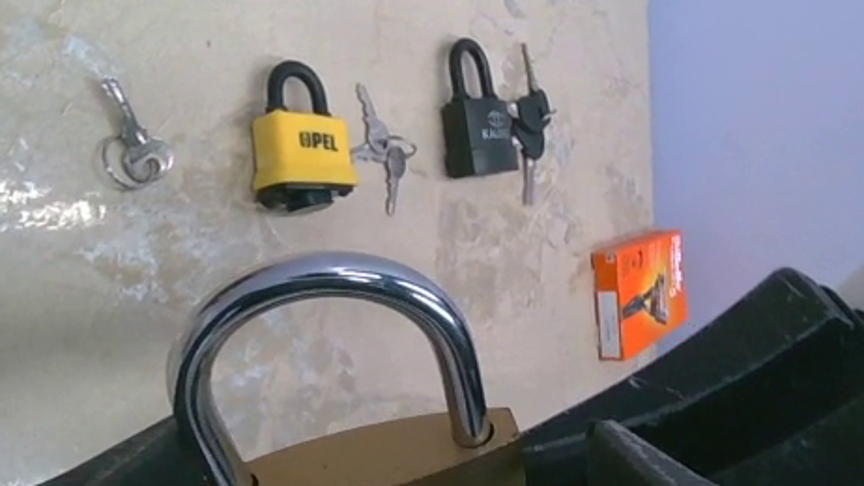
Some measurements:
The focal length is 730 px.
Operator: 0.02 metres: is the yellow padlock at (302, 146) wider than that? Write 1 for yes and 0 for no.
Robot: 1
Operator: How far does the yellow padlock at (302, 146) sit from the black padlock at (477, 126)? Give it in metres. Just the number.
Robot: 0.155
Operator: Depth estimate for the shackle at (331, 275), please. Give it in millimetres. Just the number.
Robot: 116
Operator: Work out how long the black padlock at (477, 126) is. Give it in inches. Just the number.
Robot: 3.6
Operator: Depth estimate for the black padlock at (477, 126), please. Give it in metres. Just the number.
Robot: 0.455
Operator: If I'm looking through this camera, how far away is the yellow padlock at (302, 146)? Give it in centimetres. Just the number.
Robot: 33.3
